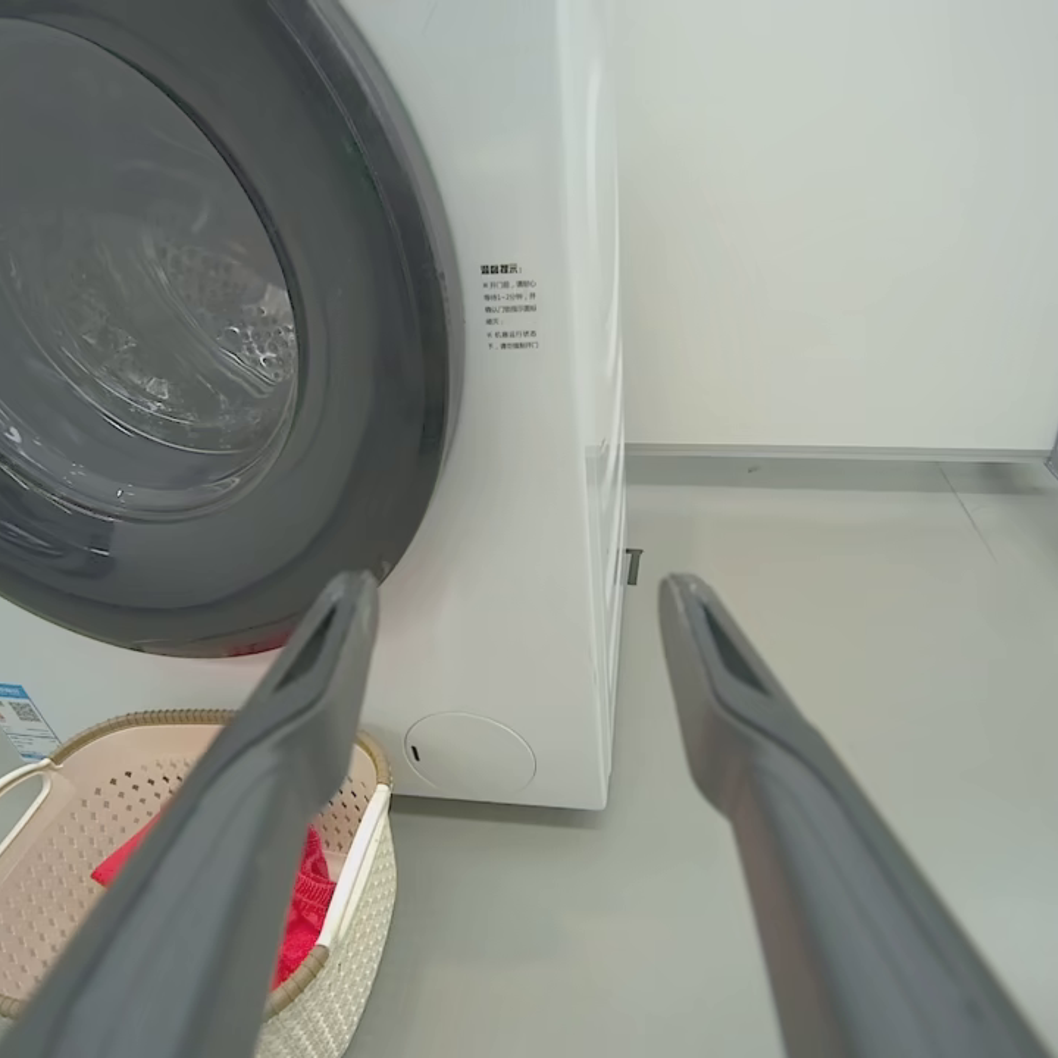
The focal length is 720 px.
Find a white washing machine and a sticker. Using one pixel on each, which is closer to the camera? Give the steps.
White washing machine: pixel (172, 269), depth: about 42.4 cm
Sticker: pixel (512, 303), depth: about 36.4 cm
Compare the depths: 36.4 < 42.4
Closer: sticker
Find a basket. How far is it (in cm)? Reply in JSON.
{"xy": [2, 916], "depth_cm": 47.5}
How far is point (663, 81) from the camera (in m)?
0.750
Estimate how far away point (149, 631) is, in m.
0.487
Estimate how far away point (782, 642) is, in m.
0.765
